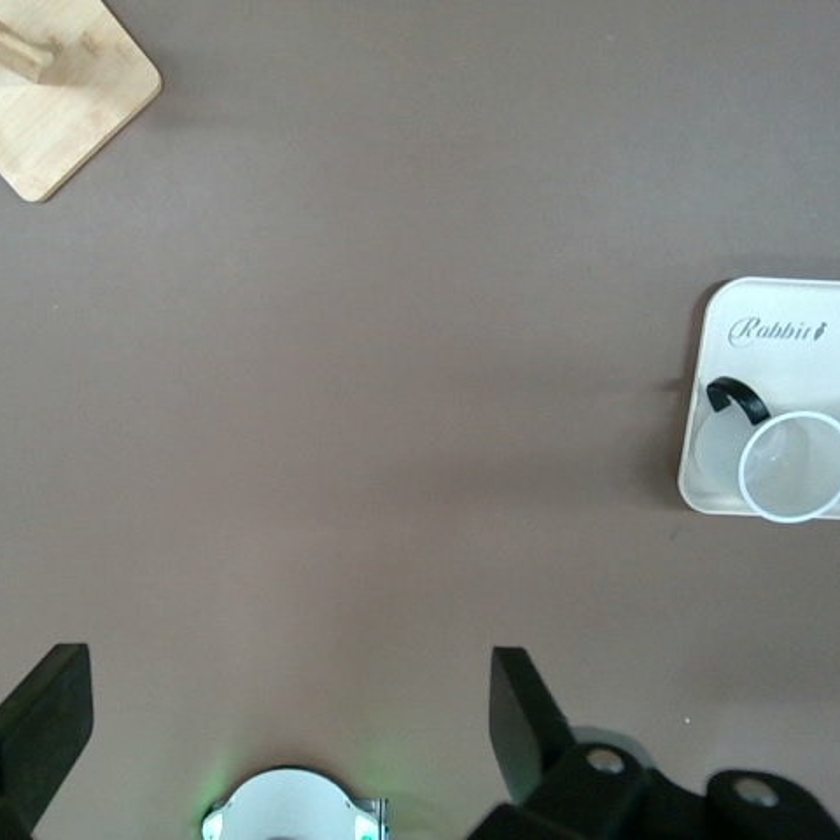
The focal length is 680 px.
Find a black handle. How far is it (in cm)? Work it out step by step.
Position in the image: (725, 389)
Edge pixels: (705, 388), (766, 409)
Apparent span = √((766 - 705)² + (409 - 388)²) = 65 px
Actual span ≈ 5.6 cm
Distance = focal length · actual span / apparent span = 680 · 5.6 / 65 = 58.6 cm
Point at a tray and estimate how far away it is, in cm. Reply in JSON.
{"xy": [804, 342], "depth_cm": 61.6}
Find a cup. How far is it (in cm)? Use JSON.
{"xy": [788, 462], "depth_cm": 63.0}
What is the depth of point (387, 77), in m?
0.57
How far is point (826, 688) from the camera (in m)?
0.69
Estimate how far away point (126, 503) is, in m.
0.66
